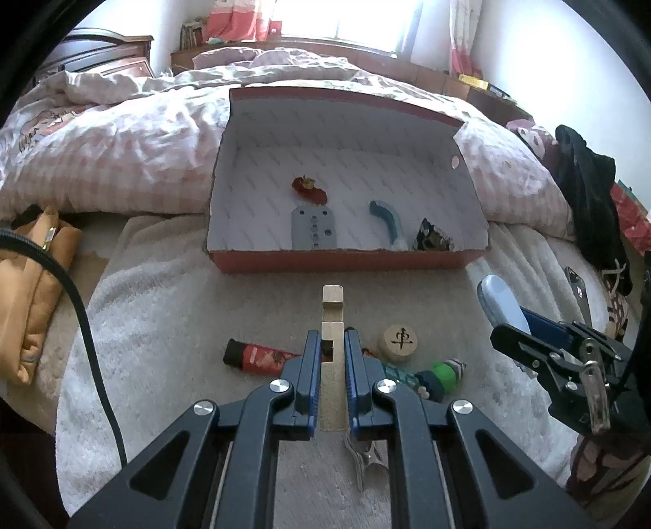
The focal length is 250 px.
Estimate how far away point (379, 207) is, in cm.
25.9
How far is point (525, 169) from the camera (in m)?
0.365
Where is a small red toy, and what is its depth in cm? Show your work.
Pixel: (304, 186)
Edges: (297, 177), (322, 205)
Apparent span = sqrt((322 - 297)**2 + (205 - 177)**2) = 38 px
Physical span ~ 4.0 cm
Distance = focal length * physical span / apparent span = 250 * 4.0 / 38 = 26.3 cm
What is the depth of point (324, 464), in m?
0.128
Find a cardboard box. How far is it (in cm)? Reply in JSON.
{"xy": [365, 147], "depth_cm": 29.5}
